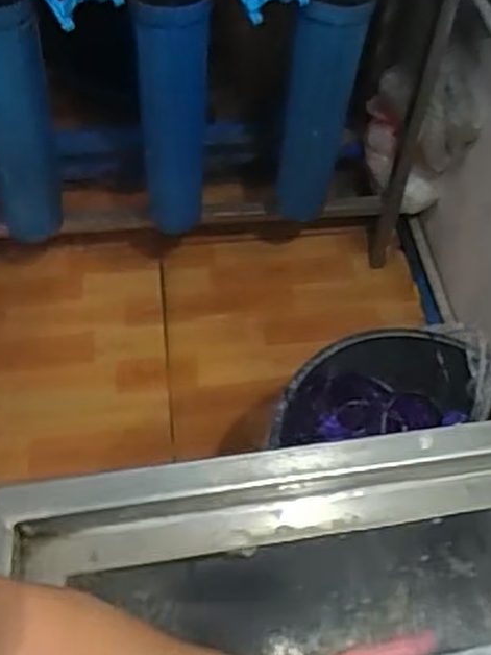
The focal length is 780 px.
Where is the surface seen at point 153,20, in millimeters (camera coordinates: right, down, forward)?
(-127, -422, 1036)

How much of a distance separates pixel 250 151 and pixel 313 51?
19.19 inches

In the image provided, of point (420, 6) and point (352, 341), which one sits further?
point (420, 6)

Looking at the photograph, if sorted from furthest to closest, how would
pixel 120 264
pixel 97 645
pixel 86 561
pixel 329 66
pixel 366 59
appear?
pixel 120 264 > pixel 366 59 > pixel 329 66 > pixel 86 561 > pixel 97 645

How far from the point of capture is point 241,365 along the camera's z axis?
1.63 m

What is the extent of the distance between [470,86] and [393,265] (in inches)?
20.11

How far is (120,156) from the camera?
5.361 ft

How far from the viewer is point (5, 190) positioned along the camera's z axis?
1316 millimetres

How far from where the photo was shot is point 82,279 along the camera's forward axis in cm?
168.6

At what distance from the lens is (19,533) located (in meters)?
0.53

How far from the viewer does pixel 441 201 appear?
157.8 cm

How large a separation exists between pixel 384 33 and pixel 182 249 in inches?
25.96

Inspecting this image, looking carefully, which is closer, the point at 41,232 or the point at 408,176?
the point at 41,232

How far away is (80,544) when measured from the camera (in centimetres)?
53.9

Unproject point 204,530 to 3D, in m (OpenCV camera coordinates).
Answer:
(-0.025, 0.130, 0.550)

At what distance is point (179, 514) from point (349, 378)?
0.52m

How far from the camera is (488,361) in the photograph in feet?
3.39

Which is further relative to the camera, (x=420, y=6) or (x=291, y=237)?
(x=291, y=237)

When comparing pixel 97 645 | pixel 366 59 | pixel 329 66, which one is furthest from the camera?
pixel 366 59

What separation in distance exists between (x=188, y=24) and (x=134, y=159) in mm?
610

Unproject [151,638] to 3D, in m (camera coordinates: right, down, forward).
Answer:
(-0.051, 0.172, 0.486)

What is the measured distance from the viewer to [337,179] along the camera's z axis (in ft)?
5.80

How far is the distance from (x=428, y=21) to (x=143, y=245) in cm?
79.4
